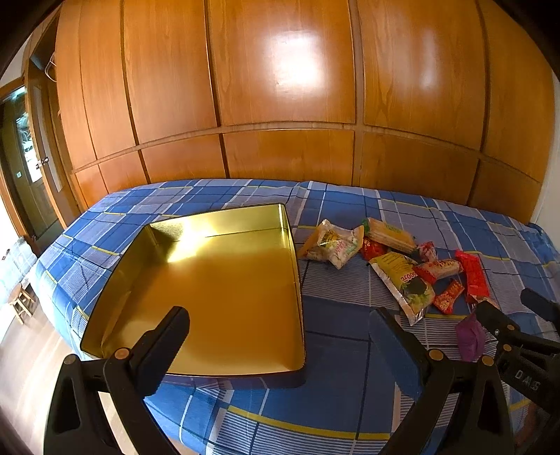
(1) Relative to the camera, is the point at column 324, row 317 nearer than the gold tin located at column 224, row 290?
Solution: Yes
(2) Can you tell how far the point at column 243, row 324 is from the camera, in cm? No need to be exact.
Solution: 24
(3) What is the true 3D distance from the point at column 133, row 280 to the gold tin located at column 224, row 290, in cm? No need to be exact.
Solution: 17
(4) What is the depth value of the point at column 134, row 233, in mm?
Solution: 434
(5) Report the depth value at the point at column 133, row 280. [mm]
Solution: 302
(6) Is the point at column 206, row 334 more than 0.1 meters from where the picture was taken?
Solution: Yes
